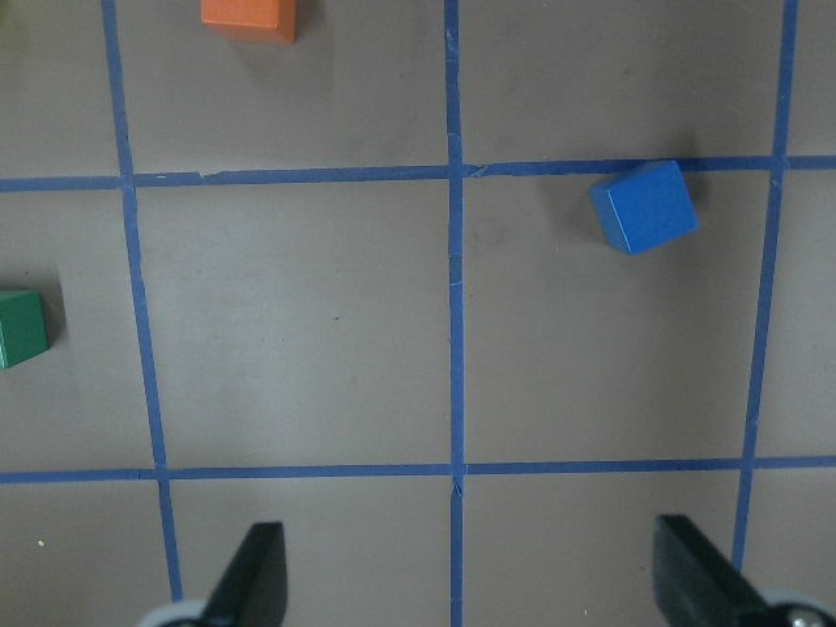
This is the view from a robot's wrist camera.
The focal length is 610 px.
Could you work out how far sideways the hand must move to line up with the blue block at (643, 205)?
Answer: 13.5 cm to the right.
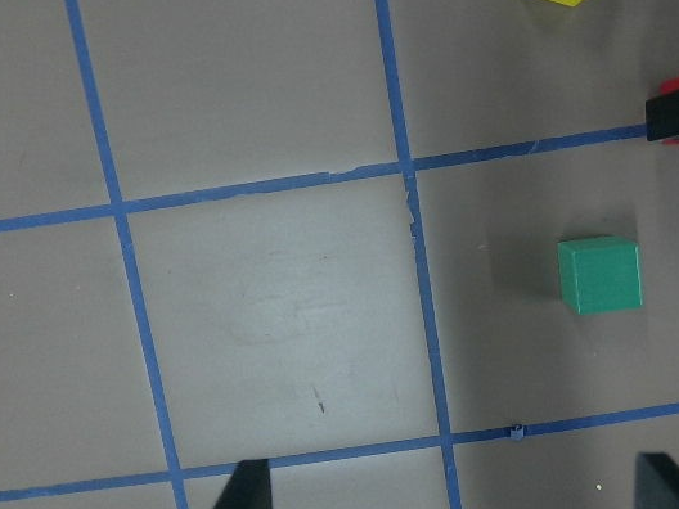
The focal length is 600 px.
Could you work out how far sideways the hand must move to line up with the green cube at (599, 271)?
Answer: 13.2 cm to the right.
